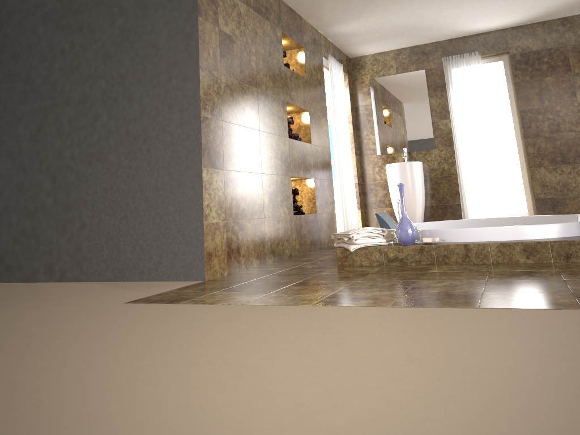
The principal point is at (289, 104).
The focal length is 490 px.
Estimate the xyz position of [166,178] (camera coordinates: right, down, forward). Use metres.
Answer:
(-0.84, 0.50, 3.35)

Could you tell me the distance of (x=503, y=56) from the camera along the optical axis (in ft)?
20.7

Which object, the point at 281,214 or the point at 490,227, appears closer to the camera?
the point at 490,227

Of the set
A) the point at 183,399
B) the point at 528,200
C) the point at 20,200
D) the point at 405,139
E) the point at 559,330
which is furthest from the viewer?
the point at 405,139

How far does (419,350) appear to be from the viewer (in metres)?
1.33

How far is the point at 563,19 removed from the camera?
19.7ft

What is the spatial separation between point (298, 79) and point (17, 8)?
267 centimetres

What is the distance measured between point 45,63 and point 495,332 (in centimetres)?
382

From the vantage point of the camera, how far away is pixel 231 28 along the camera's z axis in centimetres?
391

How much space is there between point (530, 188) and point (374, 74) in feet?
8.01

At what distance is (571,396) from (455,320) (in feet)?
2.26

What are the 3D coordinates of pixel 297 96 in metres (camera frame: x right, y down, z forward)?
(0.07, -0.09, 4.97)

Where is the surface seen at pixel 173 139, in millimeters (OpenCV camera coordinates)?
(-807, 240, 3379)

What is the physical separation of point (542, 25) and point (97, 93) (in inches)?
206

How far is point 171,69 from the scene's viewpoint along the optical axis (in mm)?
3489

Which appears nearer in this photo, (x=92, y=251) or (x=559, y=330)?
(x=559, y=330)

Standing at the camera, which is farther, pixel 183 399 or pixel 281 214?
pixel 281 214

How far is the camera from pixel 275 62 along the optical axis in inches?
181

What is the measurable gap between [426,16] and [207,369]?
16.6ft

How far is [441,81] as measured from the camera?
6.46m

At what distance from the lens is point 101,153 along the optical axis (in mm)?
3627

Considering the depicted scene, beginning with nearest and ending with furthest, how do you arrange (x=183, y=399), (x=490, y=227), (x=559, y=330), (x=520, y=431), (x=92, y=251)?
(x=520, y=431), (x=183, y=399), (x=559, y=330), (x=490, y=227), (x=92, y=251)

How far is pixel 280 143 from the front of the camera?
4423 mm
